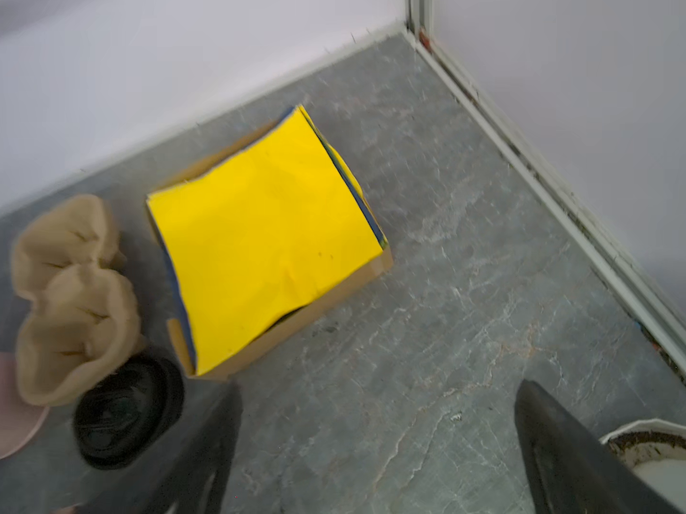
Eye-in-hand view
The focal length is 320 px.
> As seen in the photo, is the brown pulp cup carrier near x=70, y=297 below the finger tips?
no
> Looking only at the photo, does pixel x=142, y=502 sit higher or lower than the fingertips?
lower
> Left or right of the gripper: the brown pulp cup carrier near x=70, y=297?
left
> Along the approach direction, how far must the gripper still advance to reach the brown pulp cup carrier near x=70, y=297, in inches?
7.6 in
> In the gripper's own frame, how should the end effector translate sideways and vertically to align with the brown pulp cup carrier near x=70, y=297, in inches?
12.2 in left; 4.9 in down
